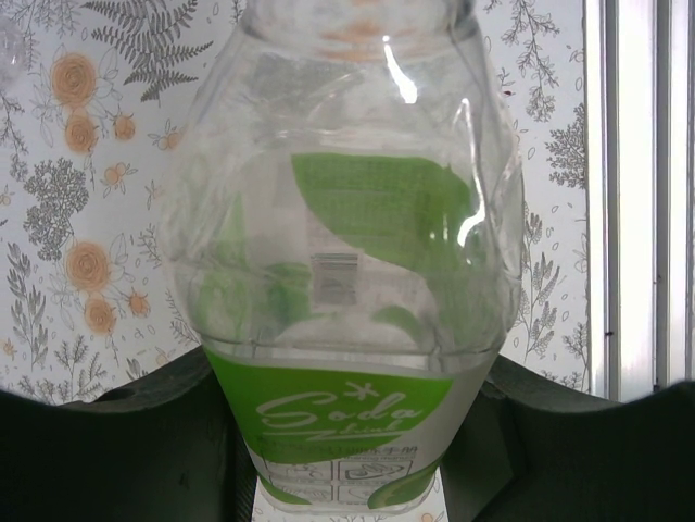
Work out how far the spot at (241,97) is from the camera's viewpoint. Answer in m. 0.311 meters
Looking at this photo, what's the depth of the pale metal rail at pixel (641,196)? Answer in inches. 10.7 inches
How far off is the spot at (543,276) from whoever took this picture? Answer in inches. 11.3 inches
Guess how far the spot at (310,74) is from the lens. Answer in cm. 30.7 centimeters
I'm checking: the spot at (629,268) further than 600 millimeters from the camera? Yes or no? No
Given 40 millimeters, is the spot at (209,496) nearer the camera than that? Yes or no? No
